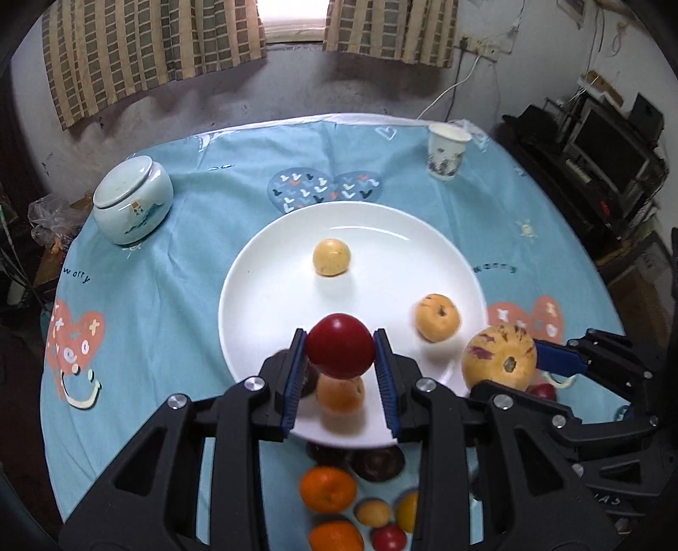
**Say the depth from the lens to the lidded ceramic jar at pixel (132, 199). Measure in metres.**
0.248m

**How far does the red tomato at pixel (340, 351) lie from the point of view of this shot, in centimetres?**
10.7cm

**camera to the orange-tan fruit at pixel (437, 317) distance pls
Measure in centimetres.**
22.2cm

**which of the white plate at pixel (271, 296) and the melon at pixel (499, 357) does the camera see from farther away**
The white plate

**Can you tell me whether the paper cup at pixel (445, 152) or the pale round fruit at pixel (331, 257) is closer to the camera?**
The pale round fruit

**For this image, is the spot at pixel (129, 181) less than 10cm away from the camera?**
No

